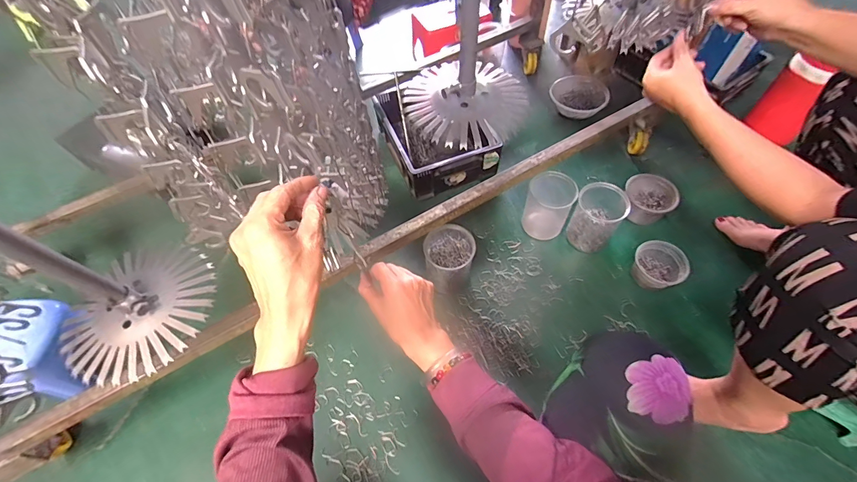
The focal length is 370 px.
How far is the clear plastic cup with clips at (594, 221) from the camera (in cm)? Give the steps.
Edge pixels: (618, 186), (572, 246)
Physical span ≈ 17.5 cm
Span in the image = sqrt((618 - 572)^2 + (246 - 186)^2) = 76 px
Distance from the camera = focal length * physical span / span in the image = 370 * 17.5 / 76 = 85.2 cm
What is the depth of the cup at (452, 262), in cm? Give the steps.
Edge pixels: (449, 223), (449, 293)
Physical span ≈ 15.4 cm
Span in the image = 293 - 223 = 70 px
Distance from the camera = focal length * physical span / span in the image = 370 * 15.4 / 70 = 81.4 cm
